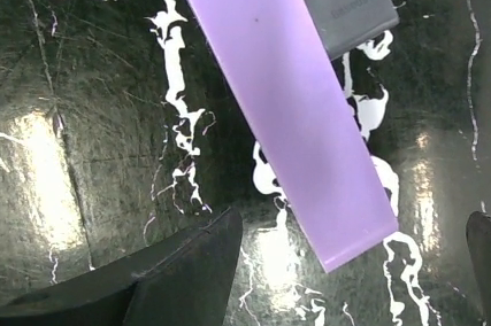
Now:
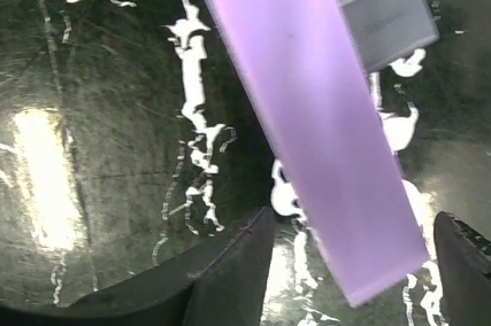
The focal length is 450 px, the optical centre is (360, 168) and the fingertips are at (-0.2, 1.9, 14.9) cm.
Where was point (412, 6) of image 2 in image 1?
out of view
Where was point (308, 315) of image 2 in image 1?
[292, 288]
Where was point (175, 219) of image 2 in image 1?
[163, 199]
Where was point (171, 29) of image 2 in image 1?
[153, 20]
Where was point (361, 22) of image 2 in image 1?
[327, 8]
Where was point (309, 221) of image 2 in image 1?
[288, 200]
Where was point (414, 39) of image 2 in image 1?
[379, 22]
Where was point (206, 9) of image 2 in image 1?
[183, 2]
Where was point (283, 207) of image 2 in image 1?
[264, 186]
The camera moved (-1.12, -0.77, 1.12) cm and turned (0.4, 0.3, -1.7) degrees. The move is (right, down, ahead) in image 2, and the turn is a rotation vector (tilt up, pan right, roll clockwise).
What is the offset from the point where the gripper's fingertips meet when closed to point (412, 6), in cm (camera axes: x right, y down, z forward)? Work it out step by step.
Same point in image 1: out of view, so can't triangulate
Depth ≈ 15.0 cm
Right of the camera = (x - centre x) · depth / focal length = (412 - 360) · 15.0 / 450 = 1.7 cm
Down from the camera = (y - centre y) · depth / focal length = (6 - 168) · 15.0 / 450 = -5.4 cm
From the fingertips = (right, down, depth) - fingertips = (1.7, -5.4, 15.0) - (-0.2, 1.9, 14.9) = (1.9, -7.3, 0.1) cm
Between the fingers? no
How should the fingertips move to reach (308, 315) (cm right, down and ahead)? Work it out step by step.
Same point in image 1: (292, 288)
Lens distortion: small
Without the rotation = (292, 288) rotated by (-0.4, -0.3, 1.7) degrees = (286, 289)
Shift in y = 289 - 315 = -26 px
Pixels from centre = 289 - 168 = 121 px
Depth = (focal length · move down - pixels from centre · move ahead) / shift = (450 · (-0.77) - 121 · 1.12) / (-26) = (-346.5 - 135.52) / (-26) = -482.02 / (-26) = 18.5 cm
Right of the camera = (x - centre x) · depth / focal length = (308 - 360) · 18.5 / 450 = -2.1 cm
Down from the camera = (y - centre y) · depth / focal length = (315 - 168) · 18.5 / 450 = 6.0 cm
From the fingertips = (right, down, depth) - fingertips = (-2.1, 6.0, 18.5) - (-0.2, 1.9, 14.9) = (-1.9, 4.1, 3.6) cm
Between the fingers? no
